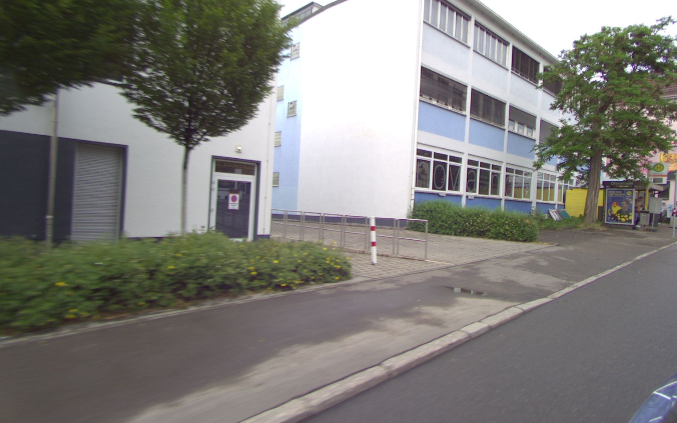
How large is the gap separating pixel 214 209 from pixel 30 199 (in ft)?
14.7

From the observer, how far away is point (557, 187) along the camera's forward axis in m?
27.1

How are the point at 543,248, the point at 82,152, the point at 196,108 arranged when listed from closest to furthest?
the point at 196,108 < the point at 82,152 < the point at 543,248

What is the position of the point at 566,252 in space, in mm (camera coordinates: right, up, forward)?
(6107, -1066, 10481)

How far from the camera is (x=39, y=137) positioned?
9.34 m

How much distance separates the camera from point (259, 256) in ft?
20.4

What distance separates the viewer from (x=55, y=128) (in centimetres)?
941

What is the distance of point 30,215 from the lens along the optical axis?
9361mm

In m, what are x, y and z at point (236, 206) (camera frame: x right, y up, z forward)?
(-3.29, 0.16, 12.90)

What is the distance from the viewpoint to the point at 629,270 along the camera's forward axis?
27.8 ft

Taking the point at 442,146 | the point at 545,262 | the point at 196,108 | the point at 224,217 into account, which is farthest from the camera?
the point at 442,146

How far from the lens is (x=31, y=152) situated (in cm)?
927

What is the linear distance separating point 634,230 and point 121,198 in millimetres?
21500

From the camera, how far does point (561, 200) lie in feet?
90.9

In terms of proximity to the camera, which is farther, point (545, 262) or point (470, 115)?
point (470, 115)

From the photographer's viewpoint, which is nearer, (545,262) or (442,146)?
(545,262)

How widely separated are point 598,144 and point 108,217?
21.0 m

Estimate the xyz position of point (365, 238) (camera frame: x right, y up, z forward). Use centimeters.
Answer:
(90, -87, 1322)

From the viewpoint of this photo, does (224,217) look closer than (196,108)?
No

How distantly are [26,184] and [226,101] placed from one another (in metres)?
5.25

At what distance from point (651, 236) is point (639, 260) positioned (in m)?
8.41

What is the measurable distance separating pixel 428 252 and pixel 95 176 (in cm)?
876

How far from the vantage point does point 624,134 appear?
19.3 m
